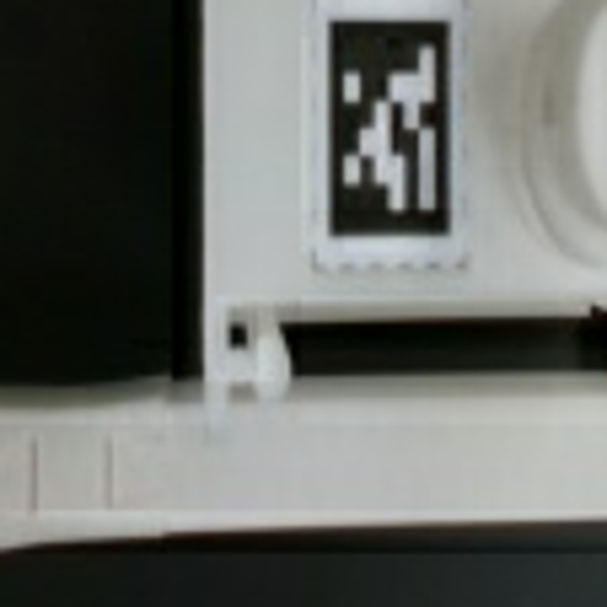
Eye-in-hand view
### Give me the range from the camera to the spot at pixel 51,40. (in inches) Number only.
10.2

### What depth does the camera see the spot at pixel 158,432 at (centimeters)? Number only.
23.9

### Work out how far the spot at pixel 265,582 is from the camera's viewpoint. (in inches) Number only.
10.7

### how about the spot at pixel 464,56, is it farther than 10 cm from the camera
yes

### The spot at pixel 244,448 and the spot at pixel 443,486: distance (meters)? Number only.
0.057

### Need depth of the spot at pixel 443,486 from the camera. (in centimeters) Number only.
24.5

